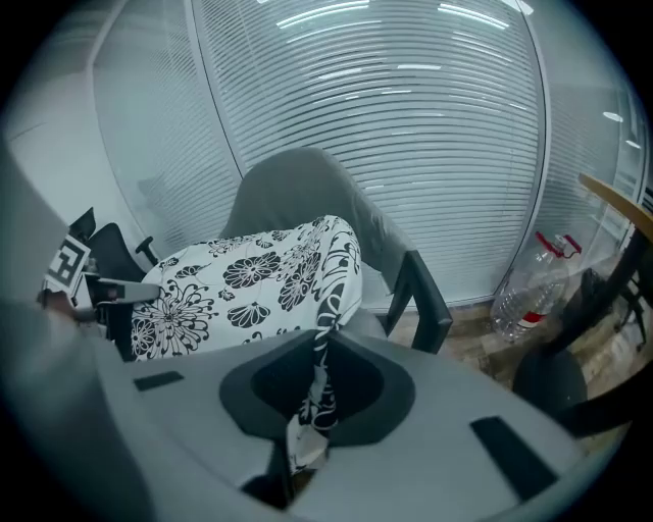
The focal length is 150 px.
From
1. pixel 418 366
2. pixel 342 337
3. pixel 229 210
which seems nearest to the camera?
pixel 418 366

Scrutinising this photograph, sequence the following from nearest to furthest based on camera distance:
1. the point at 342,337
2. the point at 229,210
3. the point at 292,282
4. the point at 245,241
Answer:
1. the point at 342,337
2. the point at 292,282
3. the point at 245,241
4. the point at 229,210

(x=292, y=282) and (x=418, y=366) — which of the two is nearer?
(x=418, y=366)

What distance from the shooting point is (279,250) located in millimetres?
259

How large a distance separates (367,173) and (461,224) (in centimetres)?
38.0

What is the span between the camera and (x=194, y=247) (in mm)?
252

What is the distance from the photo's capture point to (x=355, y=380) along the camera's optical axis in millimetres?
70

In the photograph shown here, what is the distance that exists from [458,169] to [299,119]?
19.46 inches

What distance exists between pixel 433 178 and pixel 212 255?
1.955ft

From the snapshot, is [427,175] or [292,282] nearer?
[292,282]

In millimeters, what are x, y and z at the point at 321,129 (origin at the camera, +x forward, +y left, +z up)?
(363, 16, 364)

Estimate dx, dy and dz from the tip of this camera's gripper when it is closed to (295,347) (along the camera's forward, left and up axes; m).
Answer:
(-0.031, 0.010, 0.005)

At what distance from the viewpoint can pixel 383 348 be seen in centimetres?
7.4

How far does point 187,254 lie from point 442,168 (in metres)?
0.672

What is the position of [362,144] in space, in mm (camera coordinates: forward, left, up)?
(369, -99, 320)

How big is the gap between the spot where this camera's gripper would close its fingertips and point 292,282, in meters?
0.091

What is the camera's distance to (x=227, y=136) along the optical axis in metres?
0.392

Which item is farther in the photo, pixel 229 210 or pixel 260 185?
pixel 229 210

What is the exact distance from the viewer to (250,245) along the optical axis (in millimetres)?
282

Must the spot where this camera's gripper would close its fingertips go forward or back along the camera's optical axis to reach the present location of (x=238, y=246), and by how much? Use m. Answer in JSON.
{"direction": "forward", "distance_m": 0.173}

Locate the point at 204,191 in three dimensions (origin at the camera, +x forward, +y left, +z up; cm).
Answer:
(53.9, 53.9, 29.5)

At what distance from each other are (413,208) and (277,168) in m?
0.420

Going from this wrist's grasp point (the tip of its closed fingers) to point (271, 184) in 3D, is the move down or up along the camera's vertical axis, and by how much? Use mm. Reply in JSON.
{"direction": "up", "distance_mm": 237}

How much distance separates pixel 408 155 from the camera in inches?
14.16

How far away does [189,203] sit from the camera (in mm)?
586

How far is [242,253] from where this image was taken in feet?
0.870

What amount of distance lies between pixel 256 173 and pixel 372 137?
32.8cm
